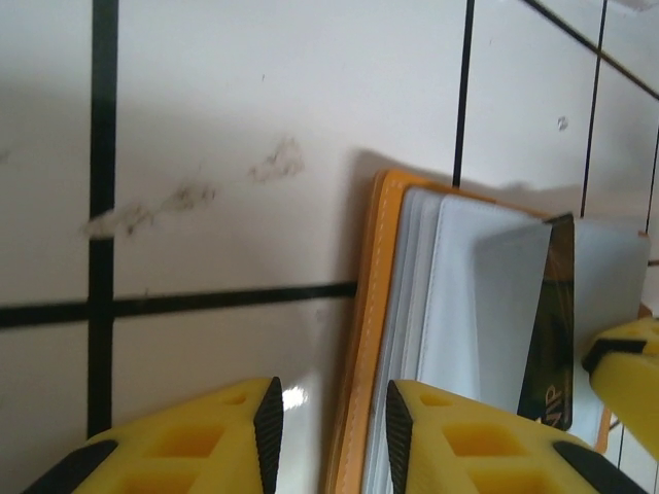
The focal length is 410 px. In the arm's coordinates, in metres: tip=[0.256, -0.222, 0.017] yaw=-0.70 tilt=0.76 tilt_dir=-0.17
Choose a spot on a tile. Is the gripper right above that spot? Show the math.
Tile: pixel (42, 359)
Spot straight below the gripper: (308, 383)
Offset right in the image: about -0.054 m
Offset up in the image: about 0.019 m
Image right, in the arm's axes = (cos(yaw), sin(yaw)) = (cos(-0.70), sin(-0.70)) = (0.765, -0.644)
Image up, in the arm's axes = (-sin(yaw), cos(yaw)) = (0.644, 0.765)
Move = offset right * image right + offset up * image up = -0.054 * (0.765, -0.644) + 0.019 * (0.644, 0.765) = (-0.029, 0.049) m
New position = tip + move = (0.256, -0.222) + (-0.029, 0.049) = (0.227, -0.173) m
Length of the move = sqrt((-0.029)^2 + 0.049^2) = 0.057 m
Lined up (within 0.02 m)? 0.057 >= 0.02, so no
